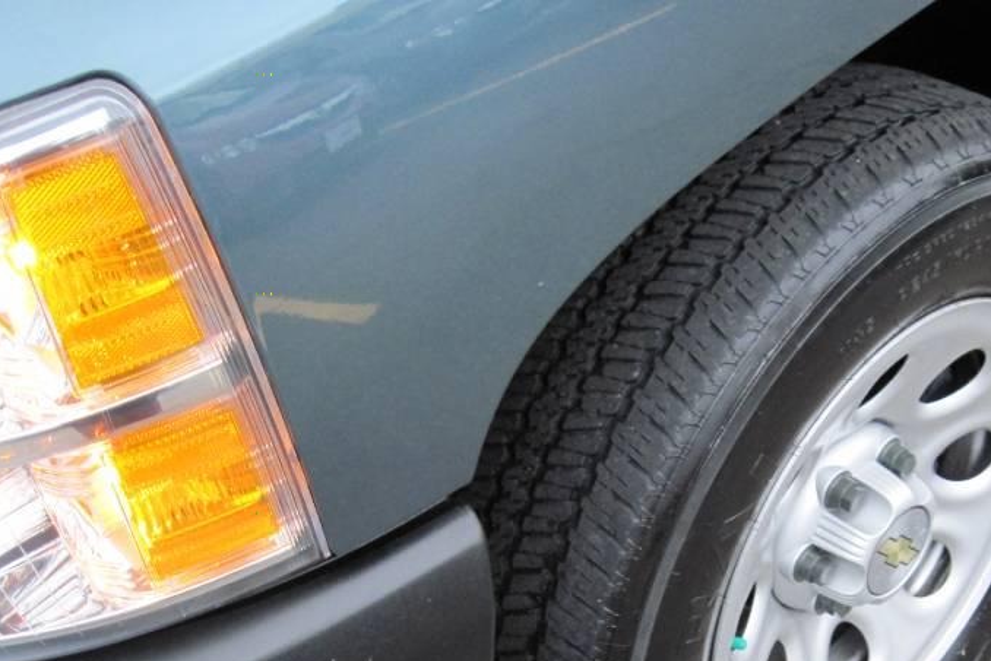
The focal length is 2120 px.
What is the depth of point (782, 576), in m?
1.865
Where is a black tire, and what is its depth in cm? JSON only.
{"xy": [719, 424], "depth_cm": 161.5}
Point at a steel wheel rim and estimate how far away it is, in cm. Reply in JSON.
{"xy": [879, 537], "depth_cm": 186.3}
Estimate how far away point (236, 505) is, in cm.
143.9
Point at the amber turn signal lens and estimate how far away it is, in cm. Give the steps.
Pixel: (98, 265)
Endpoints: (50, 161), (143, 367)
Size in pixels = sqrt((143 - 50)^2 + (367 - 161)^2) = 226 px
True size: about 14.5 cm
Depth = focal length * true size / size in pixels = 2120 * 14.5 / 226 = 136.0 cm
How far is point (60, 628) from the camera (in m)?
1.431
